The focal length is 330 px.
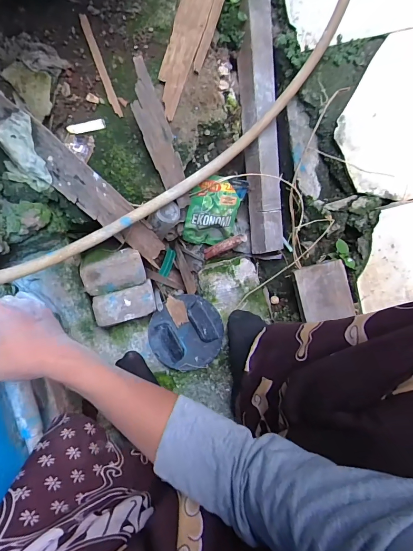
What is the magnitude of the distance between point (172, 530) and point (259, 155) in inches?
21.89

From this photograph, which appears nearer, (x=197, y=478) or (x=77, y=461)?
(x=197, y=478)

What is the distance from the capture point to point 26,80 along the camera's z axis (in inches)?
19.33

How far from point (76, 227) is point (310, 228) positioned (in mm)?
432

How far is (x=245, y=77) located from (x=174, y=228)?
30.9cm

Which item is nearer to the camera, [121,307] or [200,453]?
[200,453]

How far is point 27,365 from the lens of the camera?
31.2 centimetres

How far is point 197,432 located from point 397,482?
6.96 inches

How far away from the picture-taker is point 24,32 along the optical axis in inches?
19.61

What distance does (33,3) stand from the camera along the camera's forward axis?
49.5 centimetres

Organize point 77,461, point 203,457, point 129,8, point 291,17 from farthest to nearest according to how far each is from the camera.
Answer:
1. point 291,17
2. point 129,8
3. point 77,461
4. point 203,457

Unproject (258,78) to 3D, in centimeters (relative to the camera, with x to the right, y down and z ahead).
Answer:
(9.2, -34.8, 57.5)

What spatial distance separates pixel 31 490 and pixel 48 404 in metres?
0.18

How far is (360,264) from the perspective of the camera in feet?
1.92

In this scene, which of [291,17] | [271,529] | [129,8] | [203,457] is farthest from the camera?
[291,17]

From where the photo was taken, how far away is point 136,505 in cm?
35.7

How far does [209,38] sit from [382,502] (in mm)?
623

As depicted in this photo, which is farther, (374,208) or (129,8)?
(374,208)

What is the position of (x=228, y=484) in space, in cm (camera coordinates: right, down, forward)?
(2.2, 20.7, 32.2)

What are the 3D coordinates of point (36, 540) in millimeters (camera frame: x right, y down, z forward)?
(-142, 221, 271)

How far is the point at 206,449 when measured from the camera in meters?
0.33

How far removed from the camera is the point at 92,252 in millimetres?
615

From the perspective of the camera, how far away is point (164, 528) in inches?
12.44
